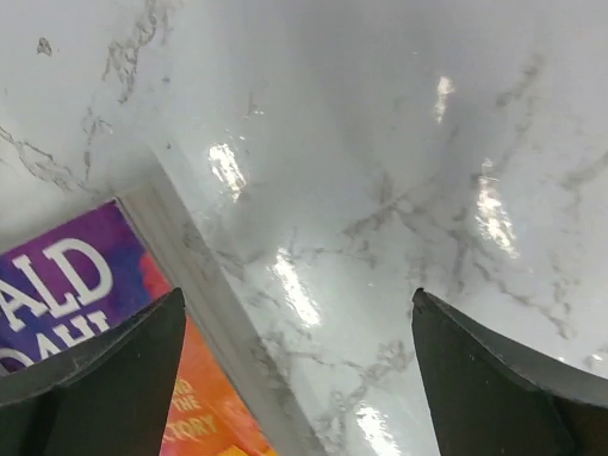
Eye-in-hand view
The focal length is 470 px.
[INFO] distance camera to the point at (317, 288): 16.6 centimeters
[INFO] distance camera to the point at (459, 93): 13.6 centimeters
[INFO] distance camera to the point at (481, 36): 13.0 centimeters
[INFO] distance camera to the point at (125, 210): 16.5 centimeters
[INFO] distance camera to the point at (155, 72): 14.7 centimeters
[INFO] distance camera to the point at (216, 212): 16.1 centimeters
